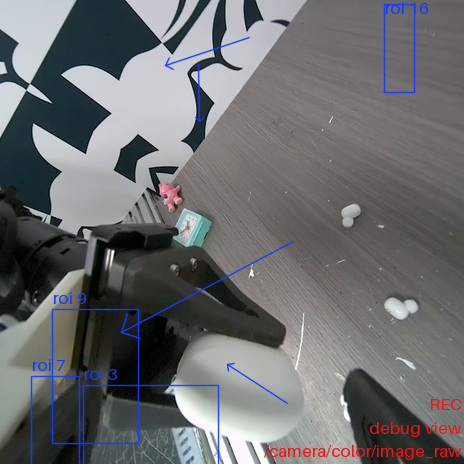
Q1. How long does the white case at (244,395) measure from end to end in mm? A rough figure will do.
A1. 57 millimeters.

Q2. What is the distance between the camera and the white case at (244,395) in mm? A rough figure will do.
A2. 106 millimeters from the camera.

